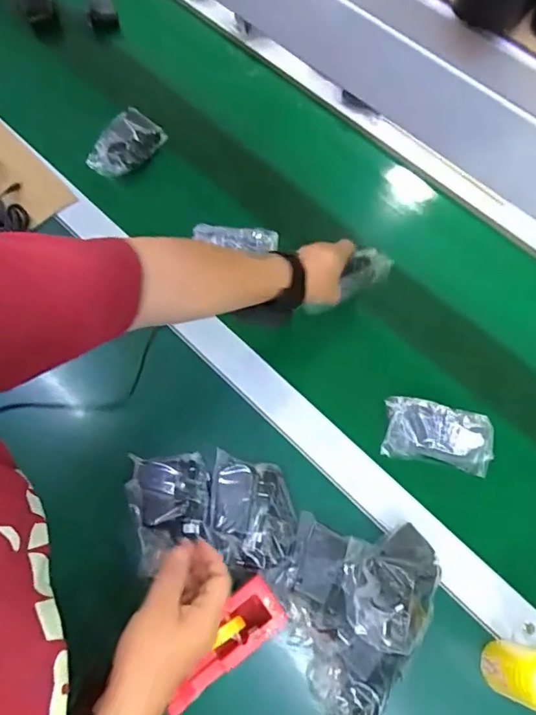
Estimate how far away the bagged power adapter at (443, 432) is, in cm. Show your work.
Opposite edges: (387, 424), (493, 447)
Physical span ≈ 13.1 cm
Apparent span = √((493 - 387)² + (447 - 424)²) = 108 px
Focal length ≈ 510 px
Depth = focal length × physical span / apparent span = 510 × 13.1 / 108 = 61.9 cm
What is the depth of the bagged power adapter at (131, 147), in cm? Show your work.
Opposite edges: (149, 118), (100, 175)
Physical span ≈ 11.5 cm
Apparent span = √((149 - 100)² + (175 - 118)²) = 75 px
Depth = focal length × physical span / apparent span = 510 × 11.5 / 75 = 78.2 cm
